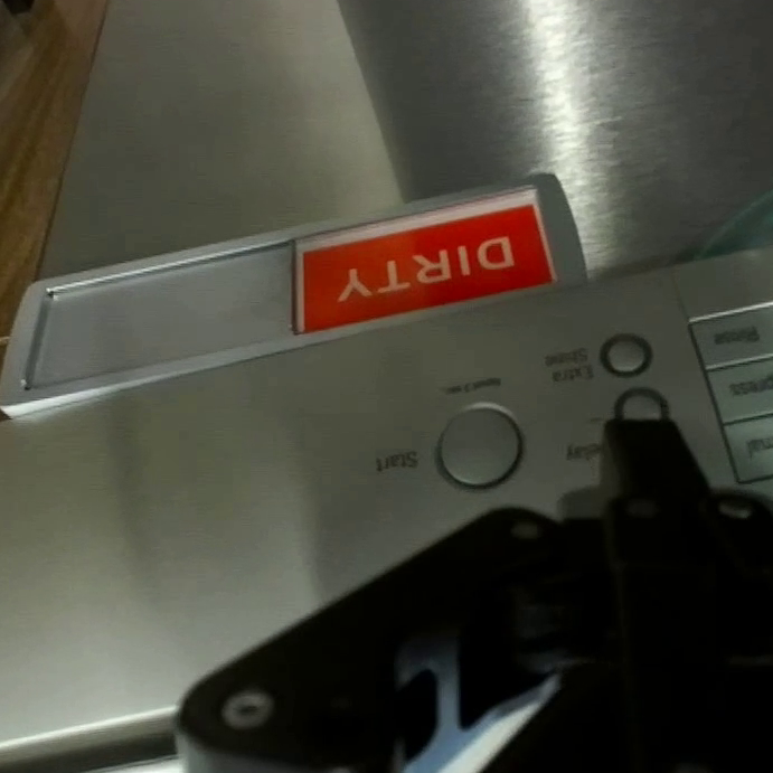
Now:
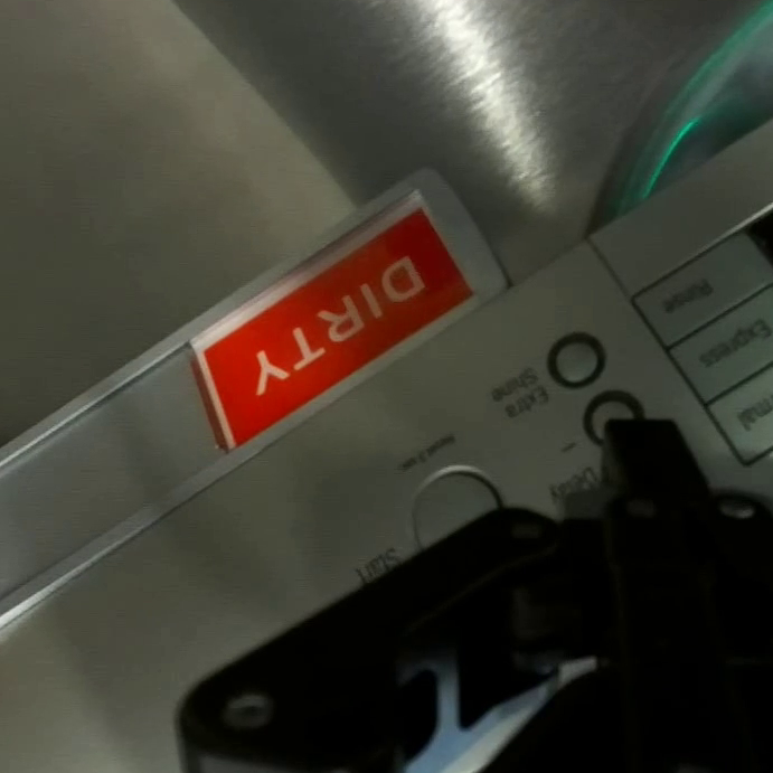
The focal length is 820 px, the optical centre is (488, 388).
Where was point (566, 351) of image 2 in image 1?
[619, 346]
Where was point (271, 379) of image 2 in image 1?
[354, 292]
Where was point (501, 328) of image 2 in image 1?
[571, 311]
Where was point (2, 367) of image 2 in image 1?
[120, 210]
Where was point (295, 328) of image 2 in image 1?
[390, 261]
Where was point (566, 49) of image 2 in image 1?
[695, 130]
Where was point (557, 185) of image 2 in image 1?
[652, 227]
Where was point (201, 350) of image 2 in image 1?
[302, 251]
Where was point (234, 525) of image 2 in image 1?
[282, 391]
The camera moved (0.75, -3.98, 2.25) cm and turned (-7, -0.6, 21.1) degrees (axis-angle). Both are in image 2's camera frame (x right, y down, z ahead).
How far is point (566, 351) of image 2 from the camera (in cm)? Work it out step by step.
Match in image 1: (619, 346)
Lens distortion: small
Corrected for the turn = (619, 346) rotated by (7, 0.6, -21.1) degrees = (587, 199)
Disparity in y = 199 - 351 = -152 px
Pixels from centre = 199 - 388 = -189 px
Depth = (focal length * move down - pixels from centre * move ahead) / disparity = (820 * (-3.98) - (-189) * 2.25) / (-152) = (-3263.6 - (-425.25)) / (-152) = -2838.35 / (-152) = 18.7 cm
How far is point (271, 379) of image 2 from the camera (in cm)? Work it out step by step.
Match in image 1: (354, 292)
Lens distortion: small
Corrected for the turn = (354, 292) rotated by (7, 0.6, -21.1) degrees = (316, 246)
Disparity in y = 246 - 379 = -133 px
Pixels from centre = 246 - 388 = -142 px
Depth = (focal length * move down - pixels from centre * move ahead) / disparity = (820 * (-3.98) - (-142) * 2.25) / (-133) = (-3263.6 - (-319.5)) / (-133) = -2944.1 / (-133) = 22.1 cm
